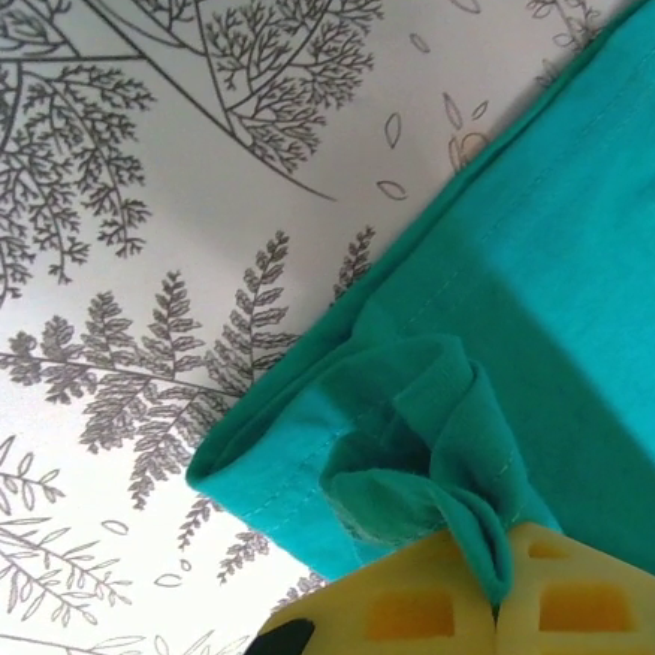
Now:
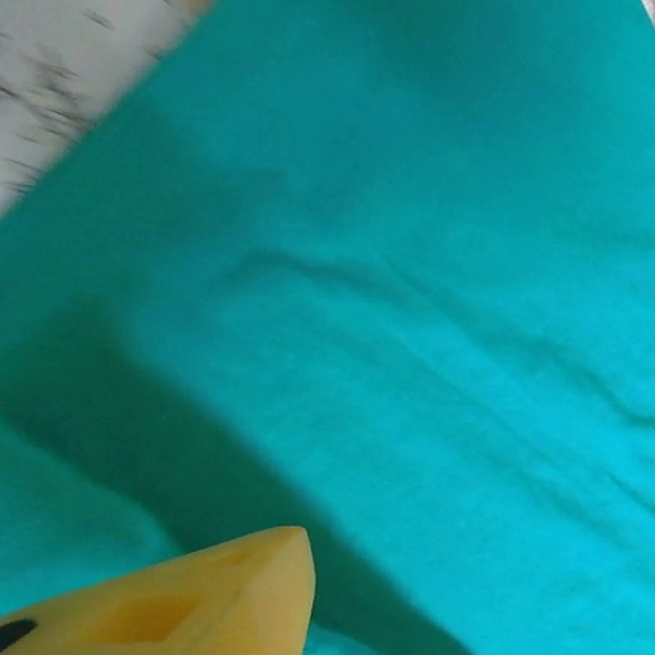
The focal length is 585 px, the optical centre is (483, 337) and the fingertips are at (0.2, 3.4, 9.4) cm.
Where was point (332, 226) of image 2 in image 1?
out of view
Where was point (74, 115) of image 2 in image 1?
[585, 27]
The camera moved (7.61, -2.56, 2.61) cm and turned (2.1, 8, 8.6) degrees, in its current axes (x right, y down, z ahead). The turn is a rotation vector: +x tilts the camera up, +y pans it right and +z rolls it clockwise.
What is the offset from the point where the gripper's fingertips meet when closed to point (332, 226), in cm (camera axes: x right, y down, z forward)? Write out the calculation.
Match in image 1: out of view, so can't triangulate
Estimated depth ≈ 14.9 cm
Right of the camera = (x - centre x) * depth / focal length = (332 - 483) * 14.9 / 585 = -3.8 cm
Down from the camera = (y - centre y) * depth / focal length = (226 - 337) * 14.9 / 585 = -2.8 cm
From the fingertips = (right, down, depth) - fingertips = (-3.8, -2.8, 14.9) - (0.2, 3.4, 9.4) = (-4.0, -6.2, 5.5) cm
Would the fingertips close on that exact spot? no
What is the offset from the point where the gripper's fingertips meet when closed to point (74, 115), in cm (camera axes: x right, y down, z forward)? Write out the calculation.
Match in image 1: (585, 27)
Lens distortion: small
Without the rotation = (585, 27) rotated by (-2.1, -8, -8.6) degrees = (457, 51)
Parallax in x = 457 - 74 = 383 px
Pixels from centre = 457 - 483 = -26 px
Depth = (focal length * move right - pixels from centre * move ahead) / parallax = (585 * 7.61 - (-26) * 2.61) / 383 = (4451.85 - (-67.86)) / 383 = 4519.71 / 383 = 11.8 cm
Right of the camera ≈ -8.4 cm
Down from the camera ≈ -4.5 cm
From the fingertips = (right, down, depth) - fingertips = (-8.4, -4.5, 11.8) - (0.2, 3.4, 9.4) = (-8.6, -7.9, 2.4) cm
Would the fingertips close on that exact spot? no
